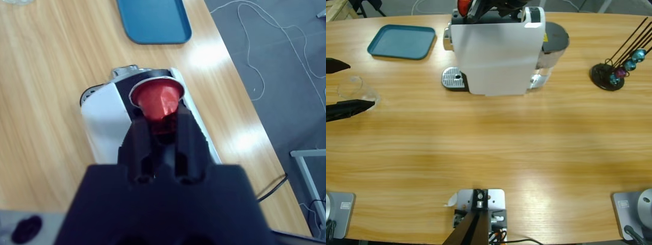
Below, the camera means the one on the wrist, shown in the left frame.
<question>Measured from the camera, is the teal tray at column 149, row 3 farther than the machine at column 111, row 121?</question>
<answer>Yep.</answer>
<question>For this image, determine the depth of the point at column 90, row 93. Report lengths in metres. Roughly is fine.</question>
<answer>Somewhere near 0.31 m.</answer>
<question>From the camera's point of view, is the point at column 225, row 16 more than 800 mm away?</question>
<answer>Yep.</answer>
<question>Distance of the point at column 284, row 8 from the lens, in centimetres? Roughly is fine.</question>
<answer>Close to 217 cm.</answer>
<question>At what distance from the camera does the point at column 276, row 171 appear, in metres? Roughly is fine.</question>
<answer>0.47 m, roughly.</answer>
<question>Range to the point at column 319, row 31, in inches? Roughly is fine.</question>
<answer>94 in, roughly.</answer>
